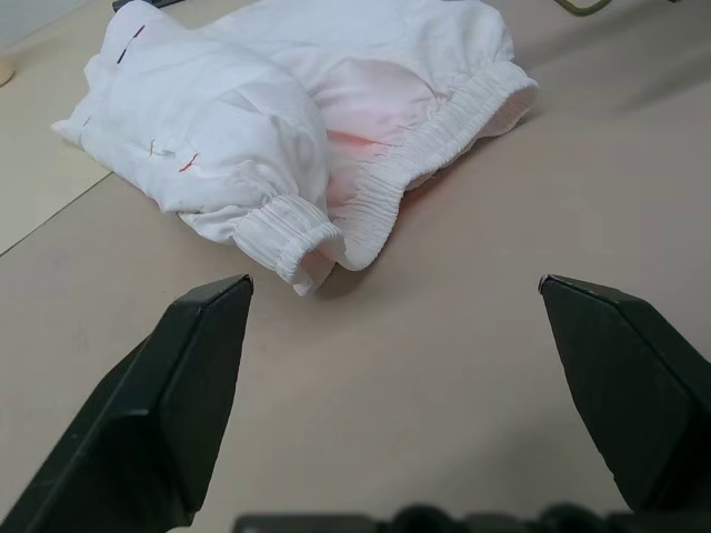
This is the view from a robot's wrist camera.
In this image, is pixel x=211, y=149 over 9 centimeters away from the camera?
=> yes
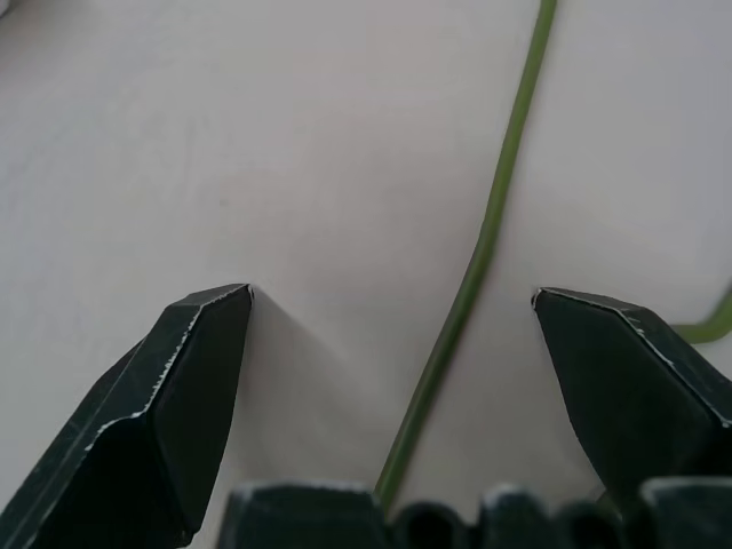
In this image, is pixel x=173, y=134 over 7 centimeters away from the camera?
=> yes
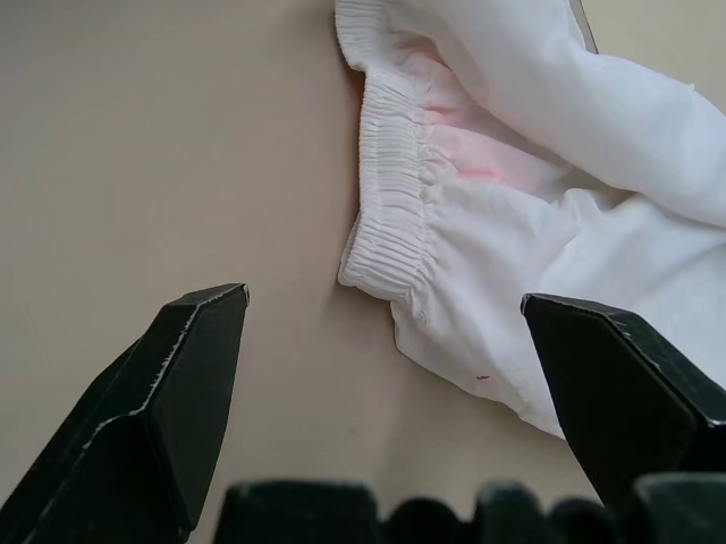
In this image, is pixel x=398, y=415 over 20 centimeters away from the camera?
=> no
